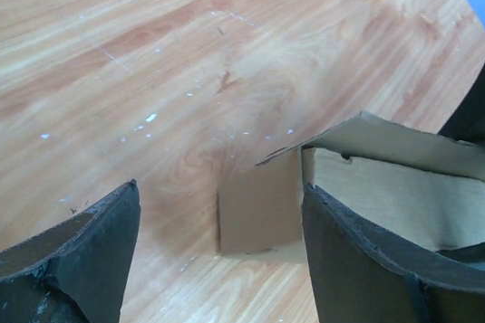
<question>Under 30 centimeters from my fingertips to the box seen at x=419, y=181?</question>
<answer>Yep</answer>
